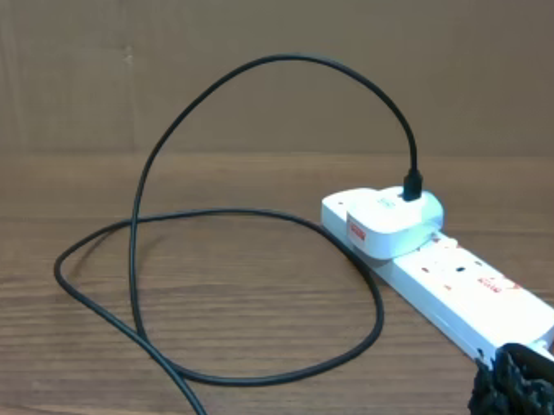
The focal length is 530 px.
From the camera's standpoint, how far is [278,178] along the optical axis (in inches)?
22.46

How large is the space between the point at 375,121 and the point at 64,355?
1.379ft

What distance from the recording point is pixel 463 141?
626mm

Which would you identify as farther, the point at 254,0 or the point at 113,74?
the point at 113,74

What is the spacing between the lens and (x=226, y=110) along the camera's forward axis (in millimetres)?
613

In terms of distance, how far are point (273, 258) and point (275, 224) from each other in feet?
0.177

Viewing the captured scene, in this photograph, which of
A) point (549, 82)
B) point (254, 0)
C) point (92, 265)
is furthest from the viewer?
point (549, 82)

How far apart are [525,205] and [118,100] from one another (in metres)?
0.449

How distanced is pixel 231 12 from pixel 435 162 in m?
0.282

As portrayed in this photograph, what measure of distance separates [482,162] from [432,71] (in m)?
0.118

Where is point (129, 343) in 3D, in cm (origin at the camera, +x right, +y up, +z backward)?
(-9.9, -9.1, -35.4)

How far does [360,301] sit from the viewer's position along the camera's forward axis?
39.7cm

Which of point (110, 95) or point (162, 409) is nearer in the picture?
point (162, 409)

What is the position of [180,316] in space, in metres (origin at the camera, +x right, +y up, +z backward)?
(-0.069, -0.077, -0.379)

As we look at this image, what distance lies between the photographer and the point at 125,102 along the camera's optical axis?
61.0 centimetres

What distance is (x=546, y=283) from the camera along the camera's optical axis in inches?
16.57

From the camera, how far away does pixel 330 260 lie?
0.441 metres

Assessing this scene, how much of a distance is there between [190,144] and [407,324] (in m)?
0.356

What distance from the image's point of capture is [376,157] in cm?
61.9

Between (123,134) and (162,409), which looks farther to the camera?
(123,134)

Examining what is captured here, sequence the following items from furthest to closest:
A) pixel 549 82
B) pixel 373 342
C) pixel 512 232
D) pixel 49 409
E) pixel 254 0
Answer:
pixel 549 82 → pixel 254 0 → pixel 512 232 → pixel 373 342 → pixel 49 409

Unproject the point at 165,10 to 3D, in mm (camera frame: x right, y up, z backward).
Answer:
(-122, 216, -561)

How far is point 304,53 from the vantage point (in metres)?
0.582
